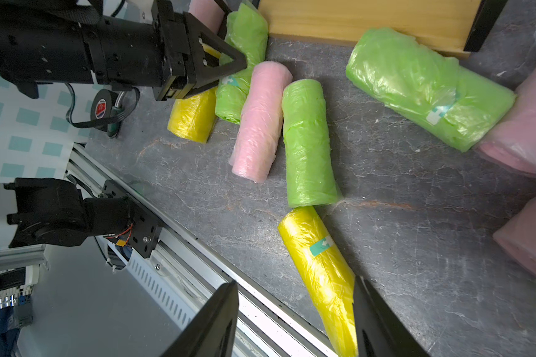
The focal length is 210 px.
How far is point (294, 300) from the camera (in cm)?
26.1
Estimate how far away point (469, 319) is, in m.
0.192
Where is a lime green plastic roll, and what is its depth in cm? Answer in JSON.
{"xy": [246, 36], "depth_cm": 28.1}
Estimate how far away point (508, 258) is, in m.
0.185
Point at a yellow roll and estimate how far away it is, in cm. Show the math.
Pixel: (325, 271)
Opposite edges: (310, 295), (353, 274)
Span in the image = √((353 − 310)² + (295 − 274)²) = 48 px
Physical span ≈ 4.8 cm
Distance = focal length × physical span ÷ span in the image = 210 × 4.8 ÷ 48 = 21.0 cm
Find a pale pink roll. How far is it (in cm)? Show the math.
Pixel: (261, 126)
Opposite edges: (247, 178), (276, 62)
Span in the image = √((276 − 247)² + (178 − 62)²) = 120 px
Physical span ≈ 14.2 cm
Distance = focal length × physical span ÷ span in the image = 210 × 14.2 ÷ 120 = 24.9 cm
